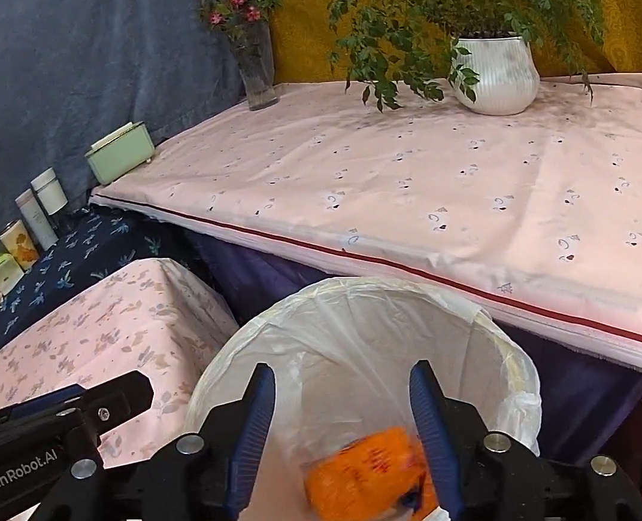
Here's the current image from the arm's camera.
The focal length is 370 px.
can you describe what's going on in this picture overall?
a two-jawed gripper is held over a bin with a pale liner, and there's something bright orange inside it. behind it is a surface covered in pink patterned cloth with a potted plant and a vase of flowers on it. more patterned fabrics and a few containers are off to the left.
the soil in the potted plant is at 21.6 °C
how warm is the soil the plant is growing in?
21.6 °C
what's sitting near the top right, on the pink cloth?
a leafy green plant in a white pot
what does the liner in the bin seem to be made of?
it looks like thin, translucent white plastic.
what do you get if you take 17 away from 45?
28
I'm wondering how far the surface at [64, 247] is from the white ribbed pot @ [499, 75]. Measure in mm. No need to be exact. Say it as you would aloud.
One thousand seventy-four millimetres
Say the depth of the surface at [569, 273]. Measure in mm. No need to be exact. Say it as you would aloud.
Two hundred thirty-five millimetres
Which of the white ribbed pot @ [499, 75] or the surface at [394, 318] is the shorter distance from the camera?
The surface at [394, 318]
